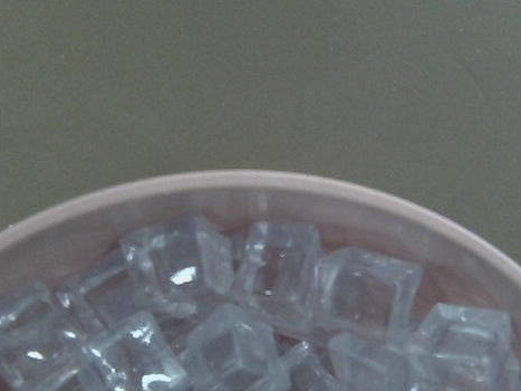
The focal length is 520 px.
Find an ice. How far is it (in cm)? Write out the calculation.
Position in the image: (29, 336)
Edge pixels: (2, 298), (61, 384)
Size in pixels = √((61 − 2)² + (384 − 298)²) = 104 px
Actual size ≈ 2.7 cm
Depth = focal length × actual size ÷ size in pixels = 520 × 2.7 ÷ 104 = 13.5 cm
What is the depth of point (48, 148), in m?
0.200
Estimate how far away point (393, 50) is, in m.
0.211
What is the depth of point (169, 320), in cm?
14.1
